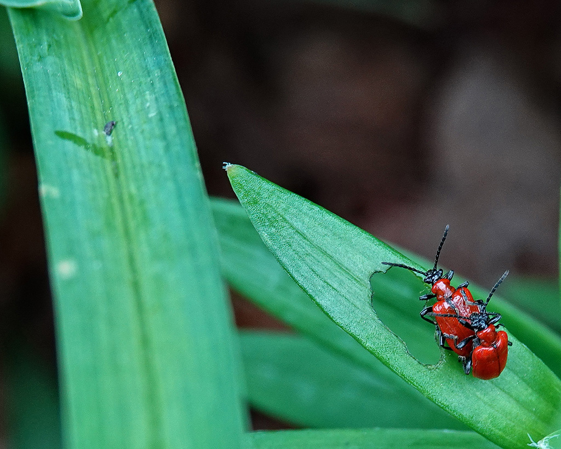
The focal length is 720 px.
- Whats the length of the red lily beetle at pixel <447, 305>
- around 1.1 centimetres
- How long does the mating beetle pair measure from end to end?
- Probably 1.2 centimetres.
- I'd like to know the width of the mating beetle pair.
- Somewhere near 0.8 centimetres.
